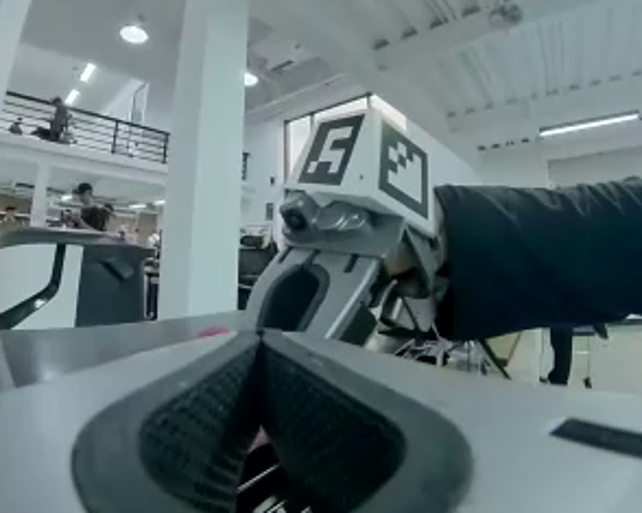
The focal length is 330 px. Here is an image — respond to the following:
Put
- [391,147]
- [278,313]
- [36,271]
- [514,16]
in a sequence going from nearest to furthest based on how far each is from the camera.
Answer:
1. [391,147]
2. [278,313]
3. [36,271]
4. [514,16]

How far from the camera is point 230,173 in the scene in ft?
4.013

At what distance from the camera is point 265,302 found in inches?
9.19

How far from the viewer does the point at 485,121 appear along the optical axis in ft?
12.356

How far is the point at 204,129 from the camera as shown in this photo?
43.71 inches

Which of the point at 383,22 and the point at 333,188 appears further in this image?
the point at 383,22

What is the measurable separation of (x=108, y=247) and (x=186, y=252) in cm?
46.8

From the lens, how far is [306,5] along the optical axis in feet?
5.286

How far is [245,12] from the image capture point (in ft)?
4.044

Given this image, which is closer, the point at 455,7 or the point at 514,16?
the point at 514,16

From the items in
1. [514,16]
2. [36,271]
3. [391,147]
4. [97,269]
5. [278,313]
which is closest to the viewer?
[391,147]

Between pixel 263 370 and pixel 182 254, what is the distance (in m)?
1.148

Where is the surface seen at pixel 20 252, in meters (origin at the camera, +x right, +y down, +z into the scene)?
(-1.184, 0.054, 1.011)

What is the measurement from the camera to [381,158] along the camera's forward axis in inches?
7.53

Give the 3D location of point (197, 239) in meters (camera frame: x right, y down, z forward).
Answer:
(-0.435, -0.051, 1.125)

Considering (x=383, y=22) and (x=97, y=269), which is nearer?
(x=97, y=269)

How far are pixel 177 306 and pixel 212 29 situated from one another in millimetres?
1141

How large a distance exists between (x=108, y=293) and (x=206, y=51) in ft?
3.744

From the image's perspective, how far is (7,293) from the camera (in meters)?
0.987

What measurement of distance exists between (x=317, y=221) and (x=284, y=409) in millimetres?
139

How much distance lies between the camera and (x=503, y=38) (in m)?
2.253

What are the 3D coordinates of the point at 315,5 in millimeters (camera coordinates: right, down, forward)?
(26, -1539, 1676)

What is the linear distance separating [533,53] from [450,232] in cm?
335.7
